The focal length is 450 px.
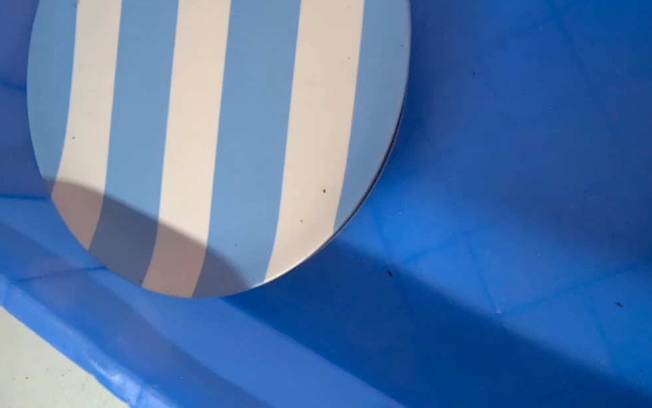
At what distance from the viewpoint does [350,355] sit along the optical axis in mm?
222

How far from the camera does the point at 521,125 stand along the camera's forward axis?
0.674 feet

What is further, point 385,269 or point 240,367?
point 385,269

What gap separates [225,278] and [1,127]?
0.512 ft

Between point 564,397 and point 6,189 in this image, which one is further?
point 6,189

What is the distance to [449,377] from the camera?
0.207 meters

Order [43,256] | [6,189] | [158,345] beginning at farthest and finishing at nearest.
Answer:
[6,189]
[43,256]
[158,345]

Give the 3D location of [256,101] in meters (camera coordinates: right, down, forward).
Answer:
(-0.032, -0.043, 0.201)

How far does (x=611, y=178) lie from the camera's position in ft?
0.635

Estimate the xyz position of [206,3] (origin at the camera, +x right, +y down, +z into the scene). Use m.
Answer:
(-0.057, -0.089, 0.210)

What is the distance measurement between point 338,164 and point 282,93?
40 mm

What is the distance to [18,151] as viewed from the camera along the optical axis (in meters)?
0.250

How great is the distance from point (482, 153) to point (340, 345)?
0.110 m

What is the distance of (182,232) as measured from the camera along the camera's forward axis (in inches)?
8.27

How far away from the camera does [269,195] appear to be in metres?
0.197

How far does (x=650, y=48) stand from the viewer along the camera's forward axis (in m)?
0.193

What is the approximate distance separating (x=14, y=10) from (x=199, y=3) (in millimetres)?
103

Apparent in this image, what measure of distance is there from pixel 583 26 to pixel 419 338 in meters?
0.149

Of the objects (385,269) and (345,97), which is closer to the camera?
(345,97)

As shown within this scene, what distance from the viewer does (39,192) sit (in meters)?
0.267

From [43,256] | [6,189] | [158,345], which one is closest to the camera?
[158,345]

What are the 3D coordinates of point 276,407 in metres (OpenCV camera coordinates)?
(-0.020, 0.073, 0.169)

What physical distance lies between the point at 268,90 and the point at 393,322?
0.118m
